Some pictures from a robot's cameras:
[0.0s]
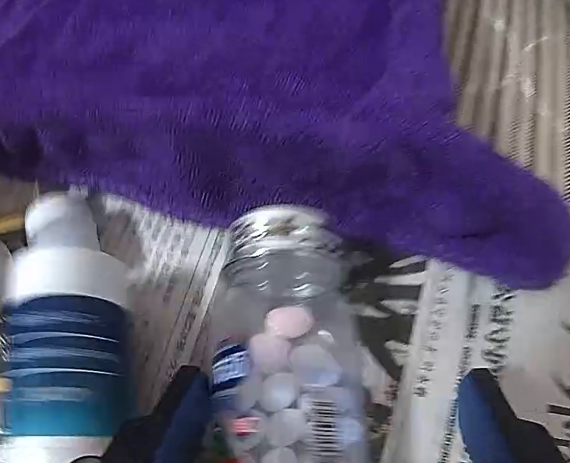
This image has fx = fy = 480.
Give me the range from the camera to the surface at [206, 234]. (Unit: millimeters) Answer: About 152mm
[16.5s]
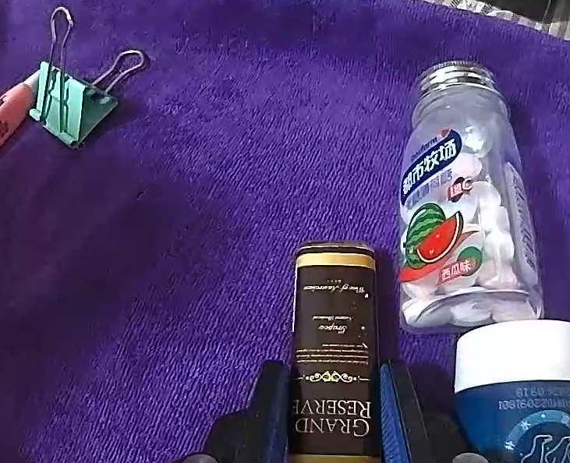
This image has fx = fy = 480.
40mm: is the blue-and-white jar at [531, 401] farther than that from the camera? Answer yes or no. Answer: Yes
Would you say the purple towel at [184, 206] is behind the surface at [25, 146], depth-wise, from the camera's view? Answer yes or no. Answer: No
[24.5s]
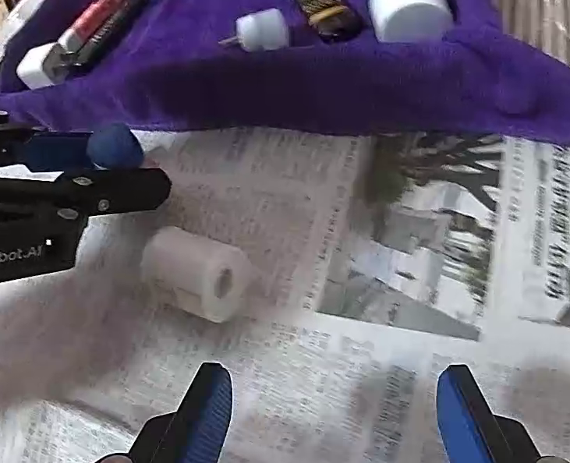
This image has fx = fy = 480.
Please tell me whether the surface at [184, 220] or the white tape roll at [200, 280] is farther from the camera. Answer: The surface at [184, 220]
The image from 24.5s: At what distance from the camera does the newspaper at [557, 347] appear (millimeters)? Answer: About 139mm
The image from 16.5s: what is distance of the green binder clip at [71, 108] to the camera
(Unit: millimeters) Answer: About 178mm
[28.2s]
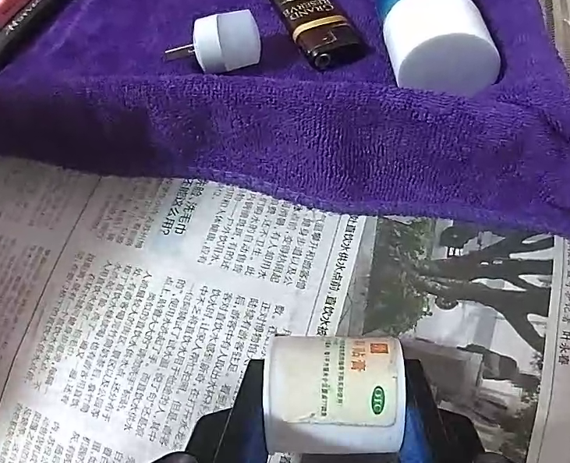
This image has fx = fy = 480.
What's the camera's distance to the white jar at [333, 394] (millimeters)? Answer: About 99mm
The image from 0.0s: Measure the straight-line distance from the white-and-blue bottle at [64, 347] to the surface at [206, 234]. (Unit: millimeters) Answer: About 61mm
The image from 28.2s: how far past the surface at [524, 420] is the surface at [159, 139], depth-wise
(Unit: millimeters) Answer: About 40mm
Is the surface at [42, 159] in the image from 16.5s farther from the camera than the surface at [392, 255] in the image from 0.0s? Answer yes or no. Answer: Yes
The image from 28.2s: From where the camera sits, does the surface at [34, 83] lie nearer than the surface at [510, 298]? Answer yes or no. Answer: No
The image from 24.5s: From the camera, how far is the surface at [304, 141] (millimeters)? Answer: About 217mm
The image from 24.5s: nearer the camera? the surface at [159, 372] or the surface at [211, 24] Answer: The surface at [159, 372]
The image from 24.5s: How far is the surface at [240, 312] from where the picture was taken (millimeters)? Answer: About 184mm
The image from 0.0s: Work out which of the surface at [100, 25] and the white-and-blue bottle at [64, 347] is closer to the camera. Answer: The white-and-blue bottle at [64, 347]
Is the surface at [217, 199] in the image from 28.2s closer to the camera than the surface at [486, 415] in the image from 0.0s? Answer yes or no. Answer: No
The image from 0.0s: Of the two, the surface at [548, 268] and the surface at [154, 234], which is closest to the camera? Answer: The surface at [548, 268]
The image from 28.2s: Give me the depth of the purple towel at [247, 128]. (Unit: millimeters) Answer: About 139mm
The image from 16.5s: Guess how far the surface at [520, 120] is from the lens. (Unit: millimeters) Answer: About 153mm
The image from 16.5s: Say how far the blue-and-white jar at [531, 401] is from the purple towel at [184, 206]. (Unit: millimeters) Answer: About 122mm
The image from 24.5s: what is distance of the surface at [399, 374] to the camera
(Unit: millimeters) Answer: About 153mm
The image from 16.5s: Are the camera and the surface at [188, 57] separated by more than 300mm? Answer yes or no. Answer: No
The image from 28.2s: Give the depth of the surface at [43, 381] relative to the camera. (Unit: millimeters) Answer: About 135mm
